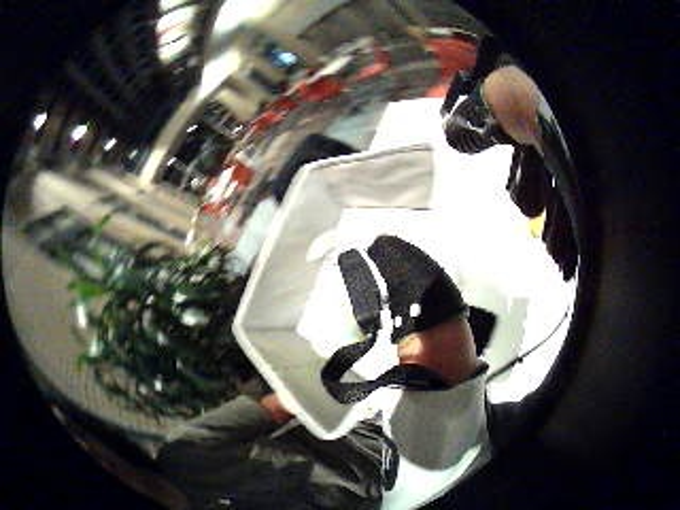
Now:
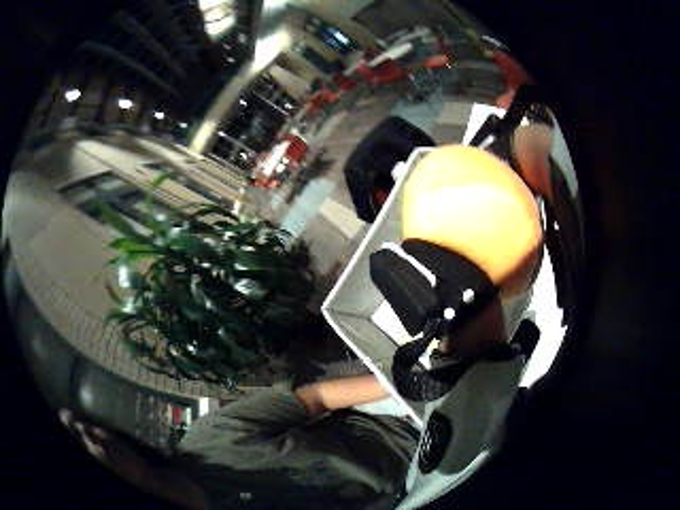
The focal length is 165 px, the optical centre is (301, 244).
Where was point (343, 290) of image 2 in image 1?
[252, 308]
